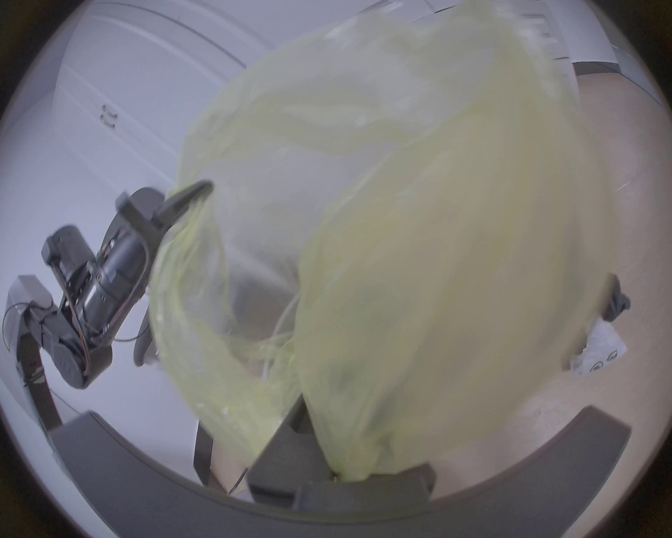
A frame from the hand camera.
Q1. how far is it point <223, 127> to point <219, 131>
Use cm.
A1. 1.4

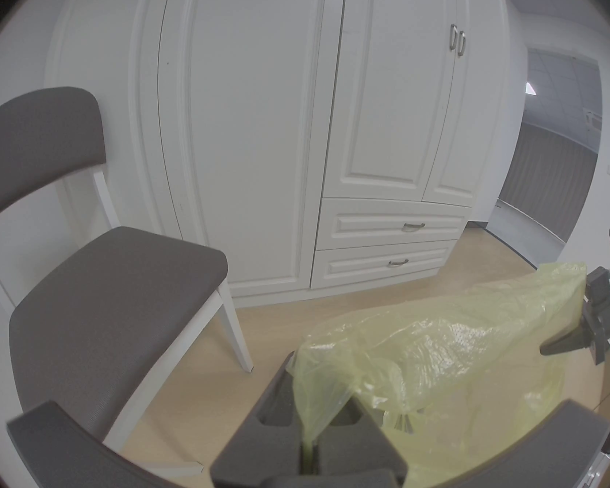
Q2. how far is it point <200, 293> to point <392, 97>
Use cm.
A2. 61.8

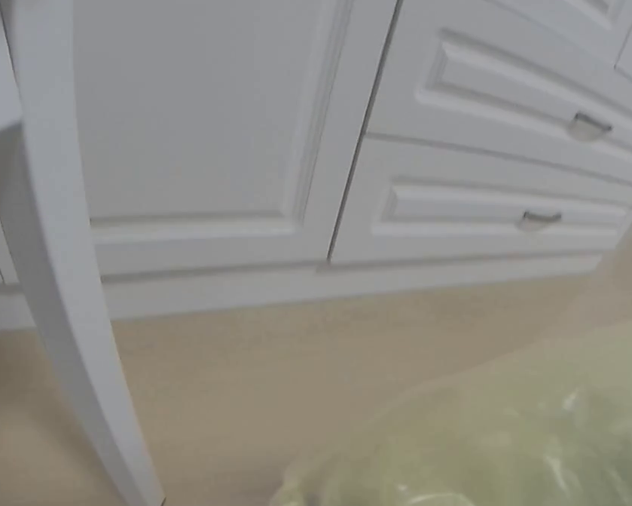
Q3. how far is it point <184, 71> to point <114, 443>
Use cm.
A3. 30.3

